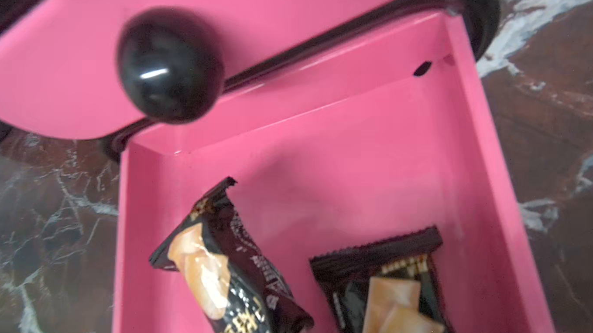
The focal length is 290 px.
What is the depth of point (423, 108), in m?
0.131
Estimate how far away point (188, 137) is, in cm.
16.8
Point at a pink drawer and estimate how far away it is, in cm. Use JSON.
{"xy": [359, 149], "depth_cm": 14.1}
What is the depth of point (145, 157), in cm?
17.4
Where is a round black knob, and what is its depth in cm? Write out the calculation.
Pixel: (170, 68)
Opposite edges: (120, 78), (220, 53)
Apparent size = √((220 − 120)² + (78 − 53)²) = 103 px
Real size ≈ 2.8 cm
Distance = focal length × real size ÷ apparent size = 290 × 2.8 ÷ 103 = 7.9 cm
